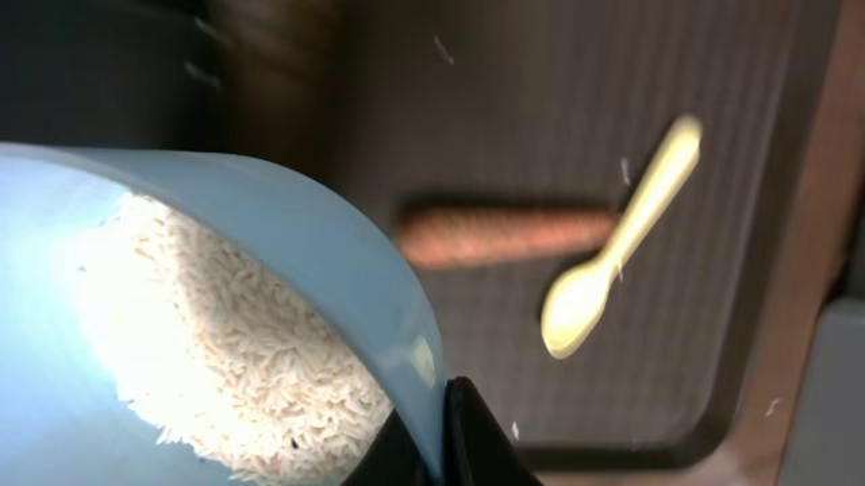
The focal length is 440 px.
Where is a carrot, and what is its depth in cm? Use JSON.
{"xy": [449, 236], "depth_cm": 22.3}
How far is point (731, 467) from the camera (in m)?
0.320
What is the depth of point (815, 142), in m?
0.302
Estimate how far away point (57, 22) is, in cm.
18.6
